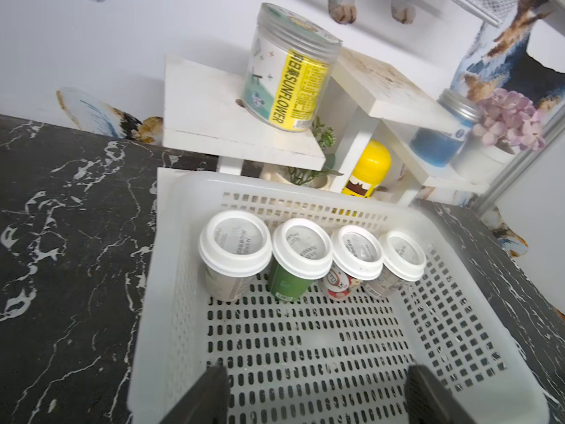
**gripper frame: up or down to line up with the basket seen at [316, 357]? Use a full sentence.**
To aim directly at the basket seen at [316, 357], the end effector must shift, in its own frame, down.

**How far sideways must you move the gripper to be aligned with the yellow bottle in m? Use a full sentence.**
The side-to-side move that centers the gripper on the yellow bottle is 0.080 m right.

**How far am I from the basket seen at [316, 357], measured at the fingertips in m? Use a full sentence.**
The Euclidean distance from the gripper fingertips to the basket seen at [316, 357] is 0.232 m.

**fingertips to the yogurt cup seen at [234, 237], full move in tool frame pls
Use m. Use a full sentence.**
Measured from the fingertips in the gripper's own frame, the yogurt cup seen at [234, 237] lies 0.087 m left, 0.057 m down and 0.188 m forward.

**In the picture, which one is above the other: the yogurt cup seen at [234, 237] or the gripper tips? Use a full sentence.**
The yogurt cup seen at [234, 237] appears above the gripper tips in the picture.

